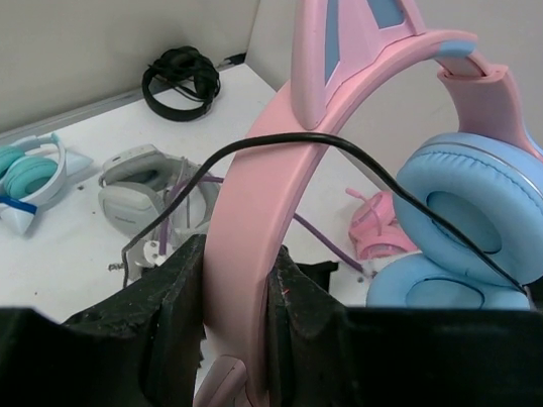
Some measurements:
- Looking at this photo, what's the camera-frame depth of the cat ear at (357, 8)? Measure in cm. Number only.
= 10.3
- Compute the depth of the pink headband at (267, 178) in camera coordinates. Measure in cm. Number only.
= 10.7
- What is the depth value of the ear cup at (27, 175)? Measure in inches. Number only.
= 24.2
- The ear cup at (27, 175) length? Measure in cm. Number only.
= 7.9
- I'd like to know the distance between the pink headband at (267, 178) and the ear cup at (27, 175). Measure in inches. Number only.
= 24.4
